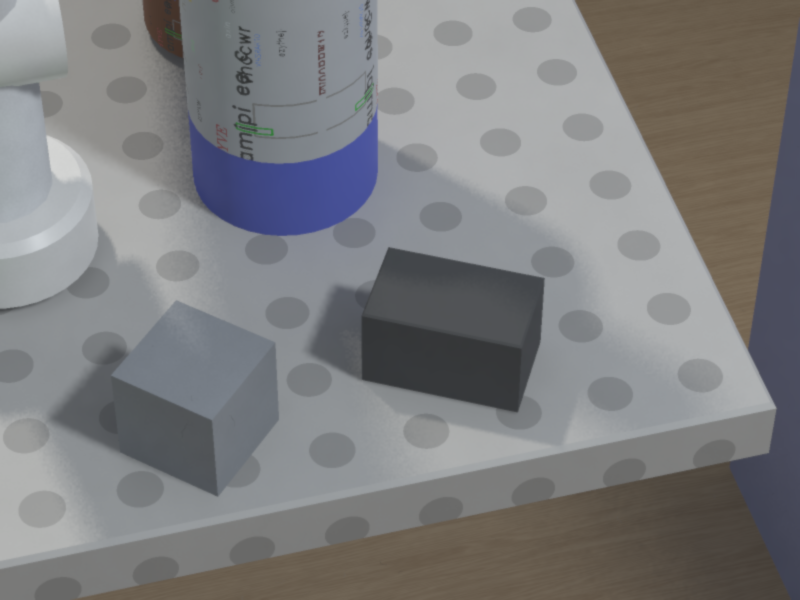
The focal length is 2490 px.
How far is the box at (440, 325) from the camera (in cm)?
97.4
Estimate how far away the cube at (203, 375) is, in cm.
92.2
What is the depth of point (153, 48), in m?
1.08
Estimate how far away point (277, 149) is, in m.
0.96
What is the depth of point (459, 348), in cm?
91.6
